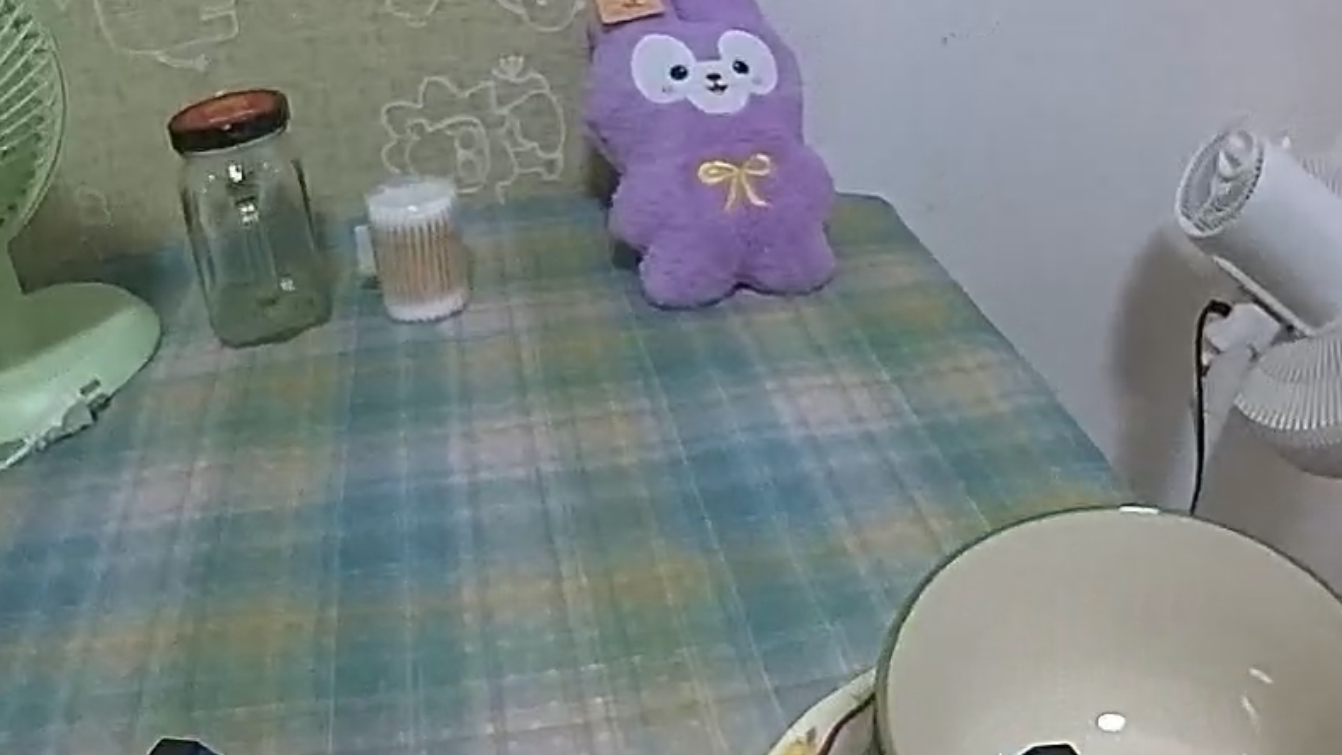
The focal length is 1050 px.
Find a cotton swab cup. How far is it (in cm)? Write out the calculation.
Position in the image: (421, 253)
Edge pixels: (407, 179), (428, 320)
Apparent span = sqrt((428 - 407)**2 + (320 - 179)**2) = 143 px
Real span ~ 8.5 cm
Depth = focal length * real span / apparent span = 1050 * 8.5 / 143 = 62.4 cm
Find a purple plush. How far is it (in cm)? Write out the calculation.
Position in the image: (724, 155)
Edge pixels: (609, 159), (805, 117)
Apparent span = sqrt((805 - 609)**2 + (159 - 117)**2) = 200 px
Real span ~ 12.2 cm
Depth = focal length * real span / apparent span = 1050 * 12.2 / 200 = 64.0 cm
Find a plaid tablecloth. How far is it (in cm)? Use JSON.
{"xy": [452, 599], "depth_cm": 42.6}
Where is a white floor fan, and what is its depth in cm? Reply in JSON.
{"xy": [1337, 309], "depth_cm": 62.7}
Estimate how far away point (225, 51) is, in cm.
62.3
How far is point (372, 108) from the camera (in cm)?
66.4
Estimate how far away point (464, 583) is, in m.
0.432
